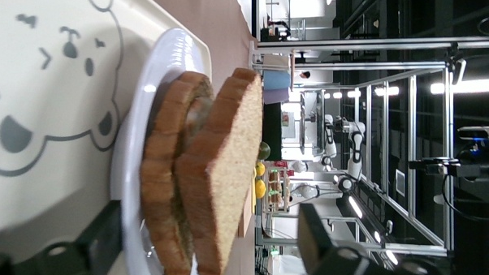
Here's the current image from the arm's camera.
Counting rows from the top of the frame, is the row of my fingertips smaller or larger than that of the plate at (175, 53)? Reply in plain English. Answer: The row number is larger for the fingertips.
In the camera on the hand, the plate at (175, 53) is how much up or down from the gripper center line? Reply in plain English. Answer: That's 9.2 cm up, gripper frame.
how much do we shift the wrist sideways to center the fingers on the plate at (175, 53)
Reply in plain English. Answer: It's 3.2 cm to the left.
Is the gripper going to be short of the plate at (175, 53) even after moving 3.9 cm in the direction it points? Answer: yes
